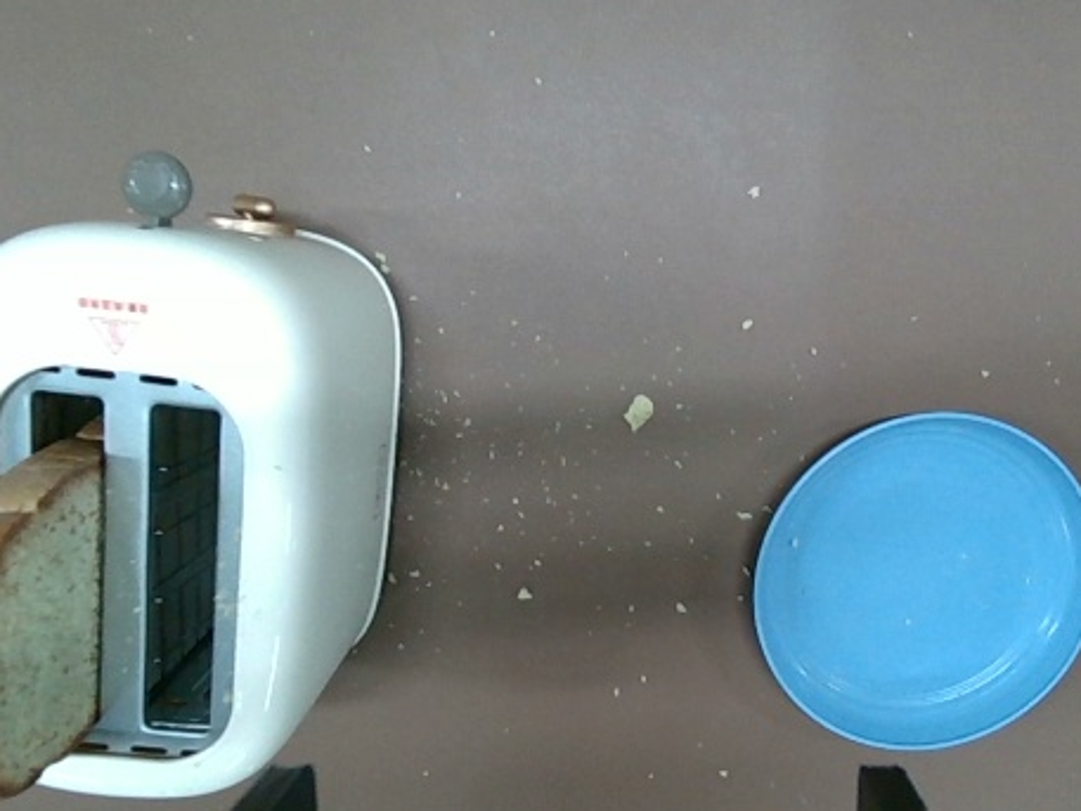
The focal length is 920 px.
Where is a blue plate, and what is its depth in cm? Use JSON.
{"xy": [933, 559], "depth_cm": 53.0}
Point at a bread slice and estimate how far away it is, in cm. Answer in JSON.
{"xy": [3, 606], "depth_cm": 27.9}
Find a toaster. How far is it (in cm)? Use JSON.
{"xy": [228, 344], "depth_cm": 32.4}
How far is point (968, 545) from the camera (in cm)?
52.9
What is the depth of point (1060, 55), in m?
0.48
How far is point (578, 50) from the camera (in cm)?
46.7
